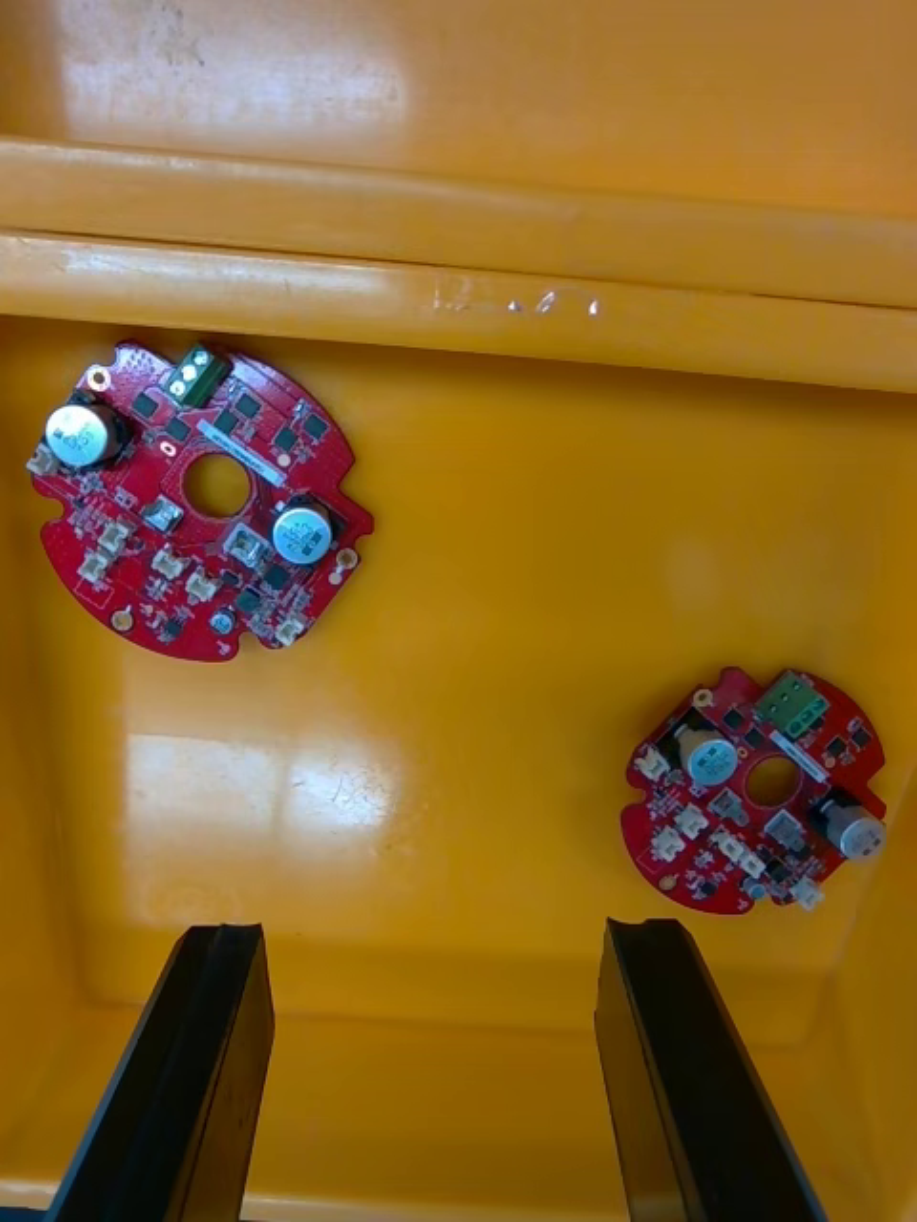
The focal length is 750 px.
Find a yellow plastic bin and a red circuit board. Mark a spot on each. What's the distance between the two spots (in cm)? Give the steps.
Yellow plastic bin: at (577, 455), depth ≈ 21.7 cm
Red circuit board: at (841, 745), depth ≈ 24.8 cm
Difference in the image plane ≈ 13.1 cm
Depth difference = 24.8 - 21.7 = 3.1 cm
Straight-line distance = sqrt(difference in the image plane^2 + depth difference^2) = sqrt(13.1^2 + 3.1^2) = 13.5 cm
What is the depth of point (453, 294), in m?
0.14
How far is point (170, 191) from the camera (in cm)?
13.6
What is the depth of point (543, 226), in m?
0.14
